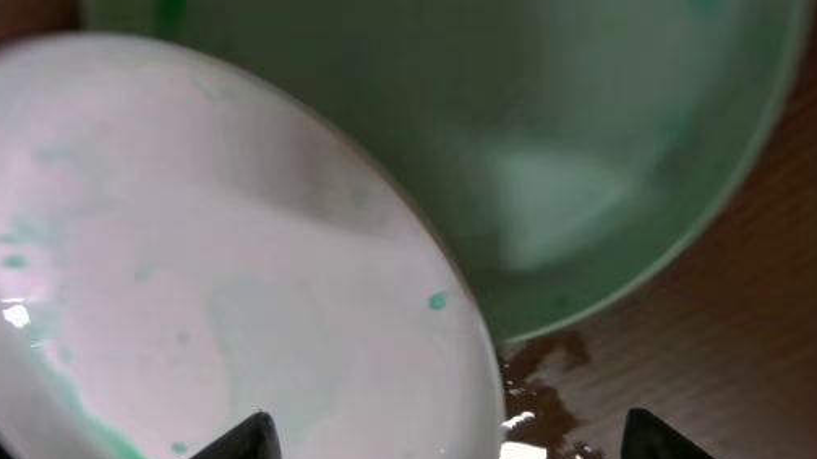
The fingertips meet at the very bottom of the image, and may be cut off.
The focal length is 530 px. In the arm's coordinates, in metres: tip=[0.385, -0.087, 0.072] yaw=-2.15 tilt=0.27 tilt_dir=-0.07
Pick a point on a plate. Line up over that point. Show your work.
Plate: pixel (560, 98)
Spot straight below the gripper: (475, 323)
Gap right in the image ~ 0.024 m
Gap up in the image ~ 0.069 m
Image right, in the arm's axes = (cos(yaw), sin(yaw)) = (cos(-2.15), sin(-2.15)) = (-0.547, -0.837)
Image up, in the arm's axes = (-sin(yaw), cos(yaw)) = (0.837, -0.547)
Move = gap right * image right + gap up * image up = 0.024 * (-0.547, -0.837) + 0.069 * (0.837, -0.547) = (0.045, -0.058) m
New position = tip + move = (0.385, -0.087) + (0.045, -0.058) = (0.430, -0.145) m
Length of the move = sqrt(0.045**2 + (-0.058)**2) = 0.073 m
Already lined up (within 0.02 m)? 0.073 >= 0.02, so no
